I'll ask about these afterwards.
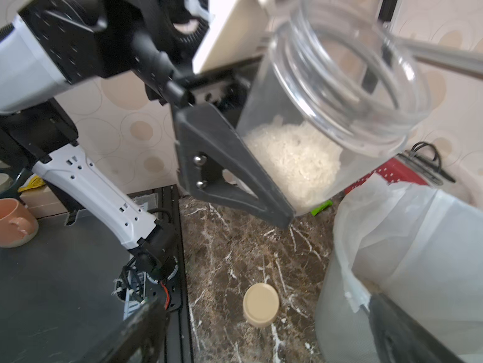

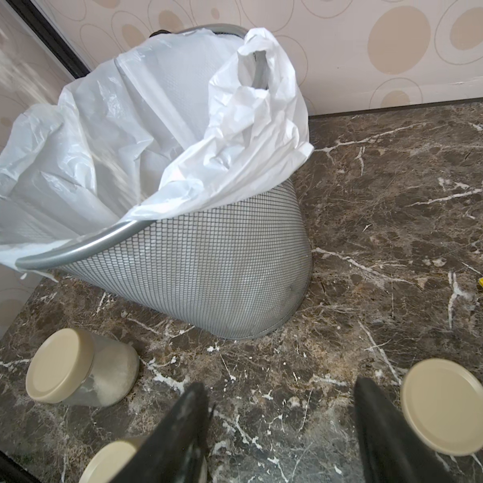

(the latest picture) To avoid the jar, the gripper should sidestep right.
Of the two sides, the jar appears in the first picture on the right.
